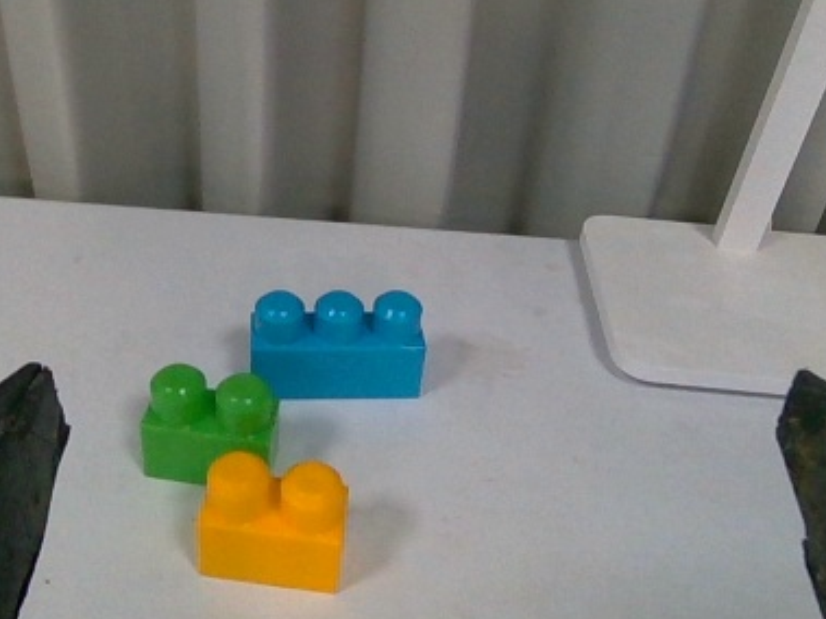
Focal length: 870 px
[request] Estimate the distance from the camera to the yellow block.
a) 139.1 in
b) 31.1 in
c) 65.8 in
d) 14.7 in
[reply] d
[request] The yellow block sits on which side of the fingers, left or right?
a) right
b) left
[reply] b
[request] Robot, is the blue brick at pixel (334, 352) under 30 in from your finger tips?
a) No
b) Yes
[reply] b
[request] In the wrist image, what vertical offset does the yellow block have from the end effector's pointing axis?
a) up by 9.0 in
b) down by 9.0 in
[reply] b
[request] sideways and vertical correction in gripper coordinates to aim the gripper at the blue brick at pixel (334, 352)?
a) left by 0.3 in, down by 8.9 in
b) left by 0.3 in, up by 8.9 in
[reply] a
